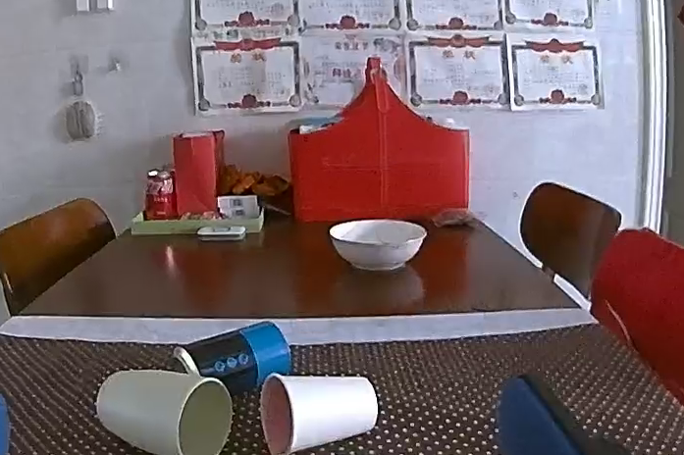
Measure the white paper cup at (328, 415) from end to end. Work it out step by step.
Real size ≈ 10.6 cm
Opposite edges: (261, 415), (377, 415)
Size in the image = 377 − 261 = 116 px
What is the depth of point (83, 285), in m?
1.007
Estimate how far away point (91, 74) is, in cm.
160.3
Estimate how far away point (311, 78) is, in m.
1.546
